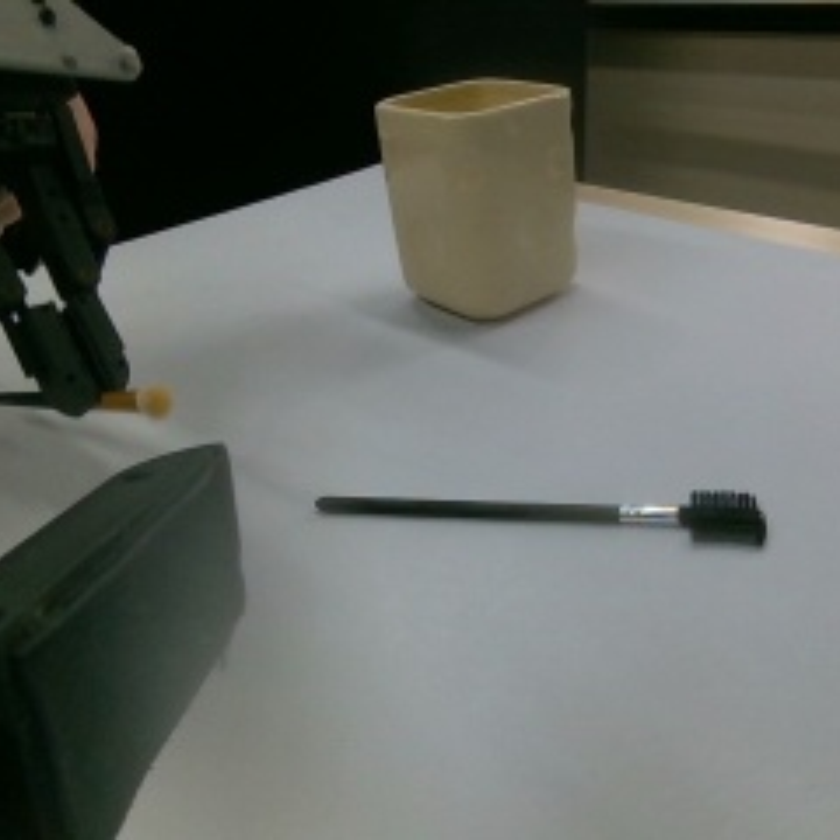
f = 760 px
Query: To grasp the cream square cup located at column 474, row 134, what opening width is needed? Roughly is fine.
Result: roughly 0.10 meters
